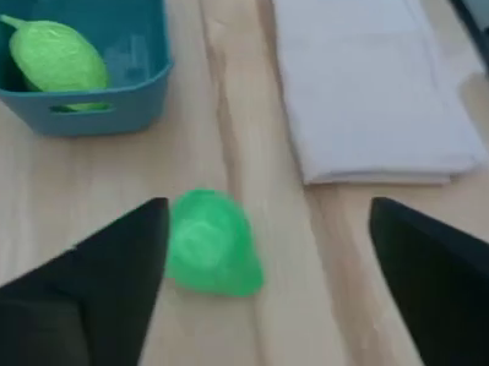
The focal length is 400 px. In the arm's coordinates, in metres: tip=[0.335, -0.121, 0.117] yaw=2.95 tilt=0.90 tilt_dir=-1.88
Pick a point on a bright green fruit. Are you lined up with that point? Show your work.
Bright green fruit: at (208, 240)
Spot straight below the gripper: (227, 293)
Gap right in the picture ≈ -0.012 m
Gap up in the picture ≈ 0.018 m
Picture right, in the arm's axes = (cos(yaw), sin(yaw)) = (cos(2.95), sin(2.95)) = (-0.982, 0.190)
Picture up, in the arm's axes = (-sin(yaw), cos(yaw)) = (-0.190, -0.982)
Move = gap right · picture right + gap up · picture up = -0.012 · (-0.982, 0.190) + 0.018 · (-0.190, -0.982) = (0.008, -0.020) m
New position = tip + move = (0.335, -0.121) + (0.008, -0.020) = (0.343, -0.141) m
Distance to move = √(0.008² + (-0.020)²) = 0.022 m
Lined up (within 0.02 m)? 0.022 ≥ 0.02, so no
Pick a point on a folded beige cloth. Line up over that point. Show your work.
Folded beige cloth: at (369, 60)
Spot straight below the gripper: (227, 293)
Gap right in the picture ≈ 0.104 m
Gap up in the picture ≈ 0.171 m
Picture right, in the arm's axes = (cos(yaw), sin(yaw)) = (cos(2.95), sin(2.95)) = (-0.982, 0.190)
Picture up, in the arm's axes = (-sin(yaw), cos(yaw)) = (-0.190, -0.982)
Move = gap right · picture right + gap up · picture up = 0.104 · (-0.982, 0.190) + 0.171 · (-0.190, -0.982) = (-0.135, -0.148) m
New position = tip + move = (0.335, -0.121) + (-0.135, -0.148) = (0.200, -0.269) m
Distance to move = √((-0.135)² + (-0.148)²) = 0.200 m
Already lined up (within 0.02 m)? 0.200 ≥ 0.02, so no
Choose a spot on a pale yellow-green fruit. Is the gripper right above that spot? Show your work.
Pale yellow-green fruit: at (53, 55)
Spot straight below the gripper: (227, 293)
Gap right in the picture ≈ -0.102 m
Gap up in the picture ≈ 0.115 m
Picture right, in the arm's axes = (cos(yaw), sin(yaw)) = (cos(2.95), sin(2.95)) = (-0.982, 0.190)
Picture up, in the arm's axes = (-sin(yaw), cos(yaw)) = (-0.190, -0.982)
Move = gap right · picture right + gap up · picture up = -0.102 · (-0.982, 0.190) + 0.115 · (-0.190, -0.982) = (0.078, -0.132) m
New position = tip + move = (0.335, -0.121) + (0.078, -0.132) = (0.413, -0.253) m
Distance to move = √(0.078² + (-0.132)²) = 0.153 m
Lined up (within 0.02 m)? 0.153 ≥ 0.02, so no
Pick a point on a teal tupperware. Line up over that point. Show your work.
Teal tupperware: at (118, 107)
Spot straight below the gripper: (227, 293)
Gap right in the picture ≈ -0.064 m
Gap up in the picture ≈ 0.089 m
Picture right, in the arm's axes = (cos(yaw), sin(yaw)) = (cos(2.95), sin(2.95)) = (-0.982, 0.190)
Picture up, in the arm's axes = (-sin(yaw), cos(yaw)) = (-0.190, -0.982)
Move = gap right · picture right + gap up · picture up = -0.064 · (-0.982, 0.190) + 0.089 · (-0.190, -0.982) = (0.046, -0.100) m
New position = tip + move = (0.335, -0.121) + (0.046, -0.100) = (0.381, -0.221) m
Distance to move = √(0.046² + (-0.100)²) = 0.110 m
Already lined up (within 0.02 m)? 0.110 ≥ 0.02, so no
